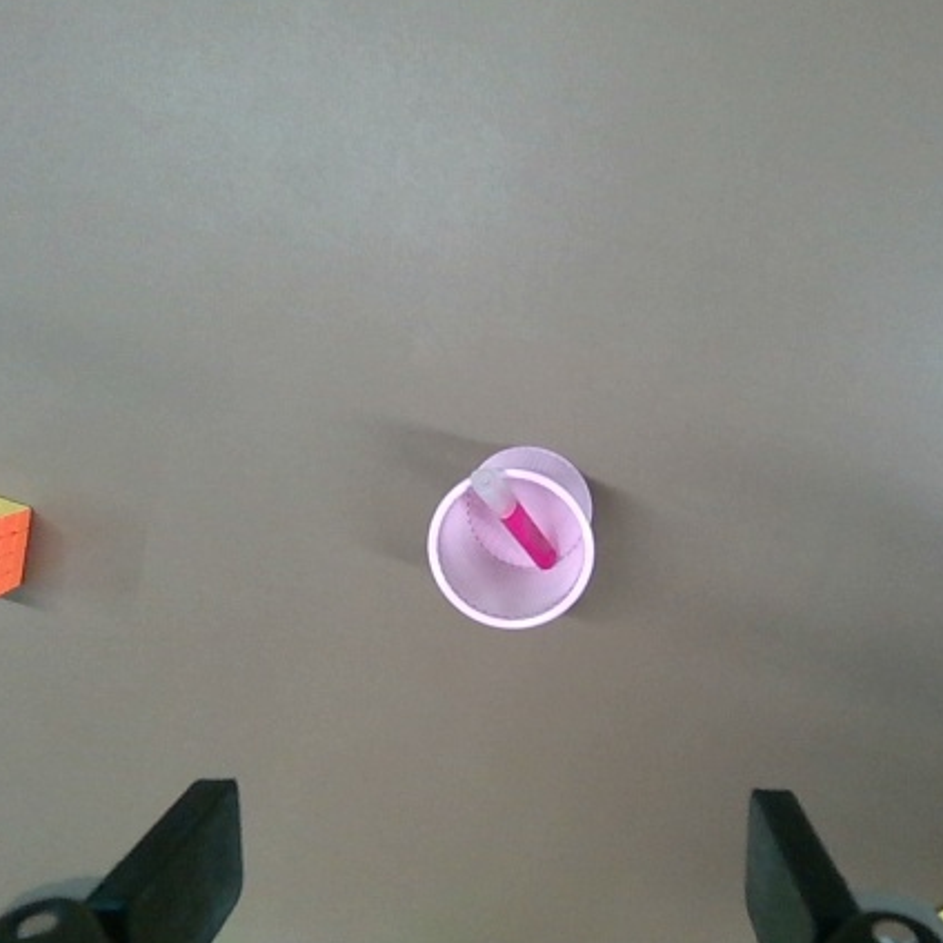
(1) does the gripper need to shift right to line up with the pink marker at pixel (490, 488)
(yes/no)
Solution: No.
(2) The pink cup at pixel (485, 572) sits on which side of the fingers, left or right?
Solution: left
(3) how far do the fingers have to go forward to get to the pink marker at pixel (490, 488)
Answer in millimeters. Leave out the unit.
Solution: 287
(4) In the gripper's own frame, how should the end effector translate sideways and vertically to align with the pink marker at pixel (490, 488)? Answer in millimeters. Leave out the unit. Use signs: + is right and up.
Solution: -20, 51
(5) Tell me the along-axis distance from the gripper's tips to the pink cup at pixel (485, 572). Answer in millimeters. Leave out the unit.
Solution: 363
